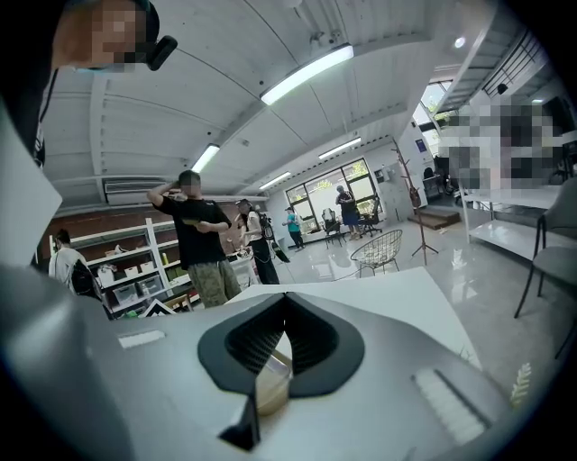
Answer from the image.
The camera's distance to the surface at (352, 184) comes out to 4.20 meters.
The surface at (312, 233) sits 4.91 meters from the camera.
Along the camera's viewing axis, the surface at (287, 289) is 0.59 meters out.
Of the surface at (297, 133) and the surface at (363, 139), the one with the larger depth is the surface at (363, 139).
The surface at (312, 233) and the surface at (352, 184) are 2.23 meters apart.
